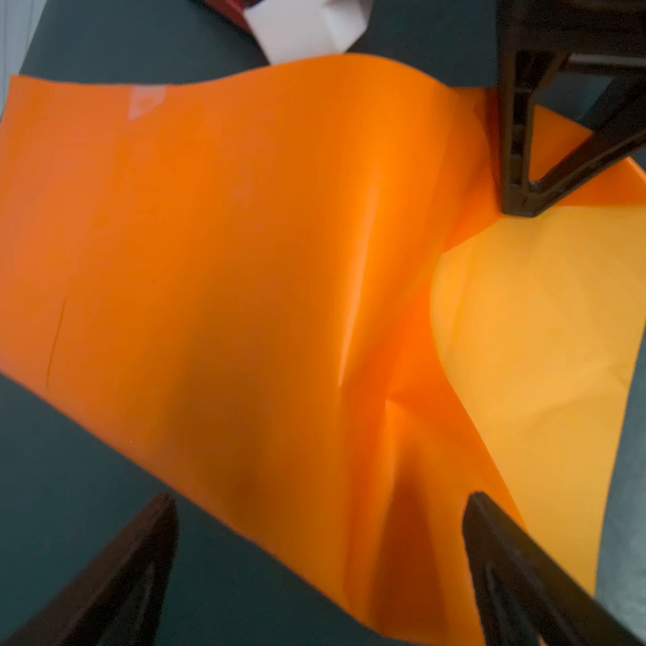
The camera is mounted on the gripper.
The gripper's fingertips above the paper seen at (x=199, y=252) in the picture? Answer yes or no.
no
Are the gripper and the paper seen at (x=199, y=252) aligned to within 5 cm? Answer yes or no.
no
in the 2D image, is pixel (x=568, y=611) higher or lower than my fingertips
lower
